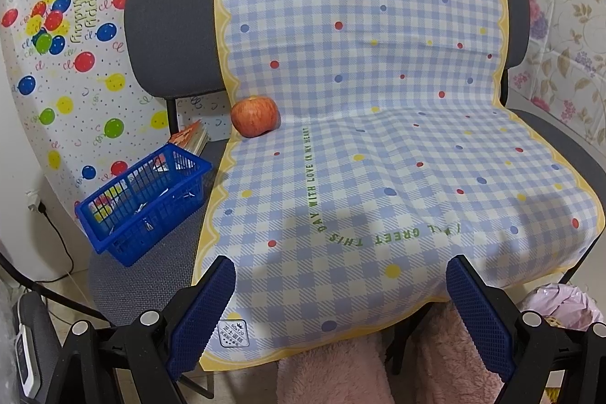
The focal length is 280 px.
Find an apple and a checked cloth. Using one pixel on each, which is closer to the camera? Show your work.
Apple: at (254, 116), depth ≈ 43.5 cm
Checked cloth: at (382, 169), depth ≈ 35.6 cm
Depths: 35.6 < 43.5
Closer to the camera: checked cloth
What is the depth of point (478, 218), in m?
0.293
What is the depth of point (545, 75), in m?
0.608
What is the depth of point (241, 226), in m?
0.305
